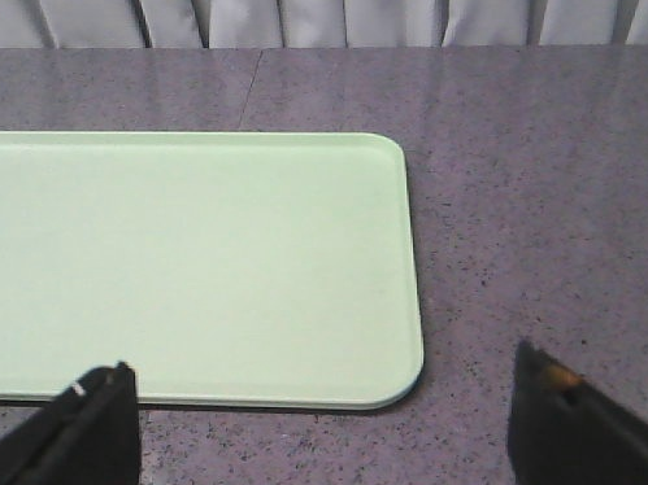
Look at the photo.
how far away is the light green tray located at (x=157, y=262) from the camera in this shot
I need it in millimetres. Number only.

416

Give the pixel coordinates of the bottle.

not in view

